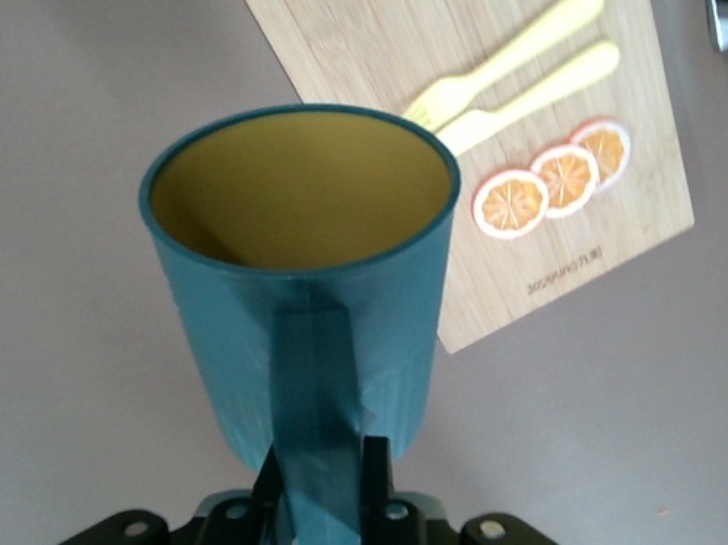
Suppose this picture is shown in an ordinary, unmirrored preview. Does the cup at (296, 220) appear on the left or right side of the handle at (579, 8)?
left
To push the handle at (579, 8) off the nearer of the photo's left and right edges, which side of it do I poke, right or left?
left
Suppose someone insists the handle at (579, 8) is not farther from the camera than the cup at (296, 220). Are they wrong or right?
wrong
